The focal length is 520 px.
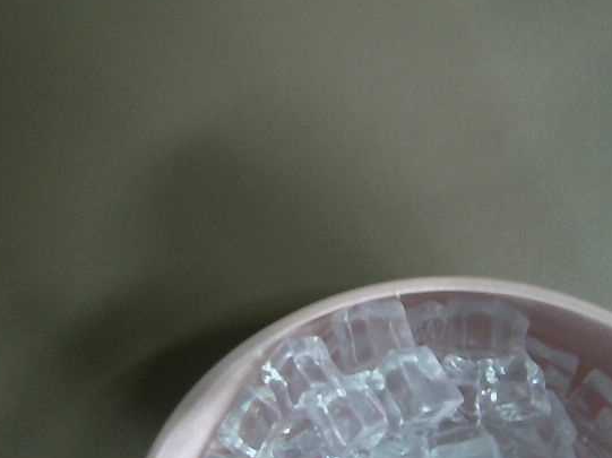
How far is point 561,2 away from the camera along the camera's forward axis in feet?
0.732

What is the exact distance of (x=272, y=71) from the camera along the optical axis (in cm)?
24.0

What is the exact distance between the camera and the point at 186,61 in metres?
0.244

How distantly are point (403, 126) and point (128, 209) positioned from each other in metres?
0.135

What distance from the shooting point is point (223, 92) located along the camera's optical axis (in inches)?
9.58

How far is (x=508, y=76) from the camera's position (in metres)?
0.228

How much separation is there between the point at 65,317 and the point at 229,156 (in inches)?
4.46

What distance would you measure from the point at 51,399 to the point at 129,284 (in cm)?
7.2

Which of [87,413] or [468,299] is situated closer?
[468,299]

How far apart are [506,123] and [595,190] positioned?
0.163ft

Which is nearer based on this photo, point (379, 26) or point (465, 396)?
point (465, 396)

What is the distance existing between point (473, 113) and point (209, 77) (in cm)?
12.1

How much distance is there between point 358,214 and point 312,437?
99mm

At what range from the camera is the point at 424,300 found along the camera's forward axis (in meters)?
0.195

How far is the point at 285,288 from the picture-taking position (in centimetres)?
24.8

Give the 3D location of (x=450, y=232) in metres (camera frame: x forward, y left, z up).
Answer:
(0.237, -0.066, -0.002)

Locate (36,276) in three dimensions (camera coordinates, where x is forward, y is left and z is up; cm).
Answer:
(26.1, 13.1, -2.3)

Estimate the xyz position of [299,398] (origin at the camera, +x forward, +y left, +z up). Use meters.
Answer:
(0.192, 0.002, -0.063)

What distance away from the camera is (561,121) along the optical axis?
0.745 feet

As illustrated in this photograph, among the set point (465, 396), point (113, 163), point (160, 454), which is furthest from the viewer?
point (113, 163)

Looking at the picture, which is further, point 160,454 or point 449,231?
point 449,231

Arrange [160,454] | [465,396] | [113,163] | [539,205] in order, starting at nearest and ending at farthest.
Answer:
[160,454]
[465,396]
[539,205]
[113,163]

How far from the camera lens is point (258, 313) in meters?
0.250
